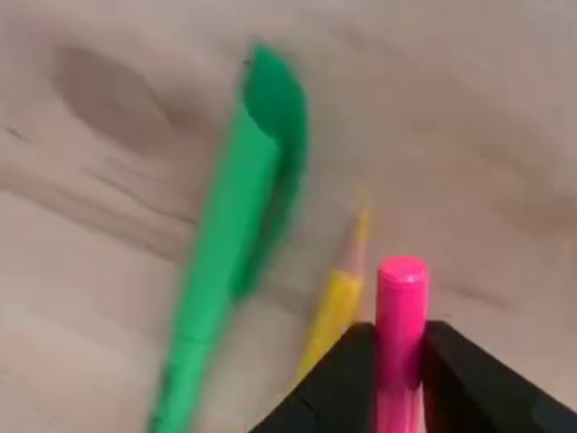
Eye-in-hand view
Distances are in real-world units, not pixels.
direct distance the spot at (186, 199)–the spot at (35, 133): 1.4 inches
the spot at (53, 353) z-depth: 5.8 inches
camera-to-spot at (204, 84) distance: 4.5 inches
viewer distance to the spot at (35, 133): 5.0 inches
measured distance the spot at (315, 188) to the spot at (53, 353): 3.3 inches
